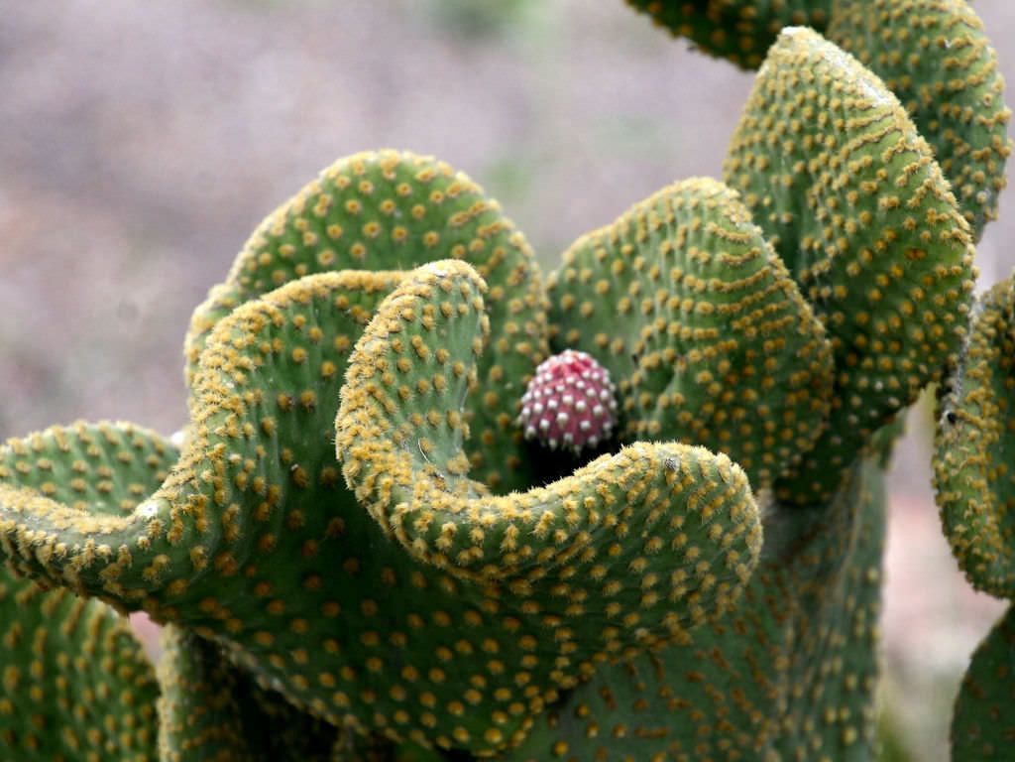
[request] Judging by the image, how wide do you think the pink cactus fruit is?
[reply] About 1.9 centimetres
